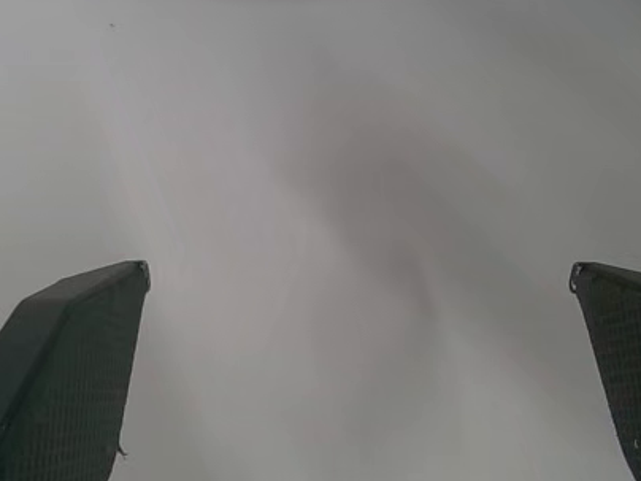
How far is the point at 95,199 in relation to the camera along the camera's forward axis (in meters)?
0.154

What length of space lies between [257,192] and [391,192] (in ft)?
0.103

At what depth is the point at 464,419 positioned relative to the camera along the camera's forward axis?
133 millimetres

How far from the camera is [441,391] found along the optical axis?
135 mm

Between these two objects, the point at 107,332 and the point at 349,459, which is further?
the point at 349,459

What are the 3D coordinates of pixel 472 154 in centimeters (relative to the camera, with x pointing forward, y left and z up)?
(14.1, -3.4, 1.9)

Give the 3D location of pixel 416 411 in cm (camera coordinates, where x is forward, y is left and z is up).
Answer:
(13.6, -2.1, -3.7)

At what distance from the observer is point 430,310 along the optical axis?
13.9cm

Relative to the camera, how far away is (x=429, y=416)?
0.443ft

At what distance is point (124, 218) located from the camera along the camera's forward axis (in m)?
0.152

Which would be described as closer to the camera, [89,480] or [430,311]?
[89,480]

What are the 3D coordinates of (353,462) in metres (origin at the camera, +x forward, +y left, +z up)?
(0.135, -0.007, -0.048)

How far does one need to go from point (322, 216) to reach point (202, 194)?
3.0 centimetres

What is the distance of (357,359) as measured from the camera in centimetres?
14.0

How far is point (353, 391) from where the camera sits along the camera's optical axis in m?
0.139

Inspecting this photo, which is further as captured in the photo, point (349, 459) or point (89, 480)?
point (349, 459)

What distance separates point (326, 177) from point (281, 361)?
0.143 ft

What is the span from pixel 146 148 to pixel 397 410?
8.6 cm

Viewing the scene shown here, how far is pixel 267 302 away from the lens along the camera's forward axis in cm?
14.5

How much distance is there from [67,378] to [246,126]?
0.094 meters

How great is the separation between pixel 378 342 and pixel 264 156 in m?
0.051
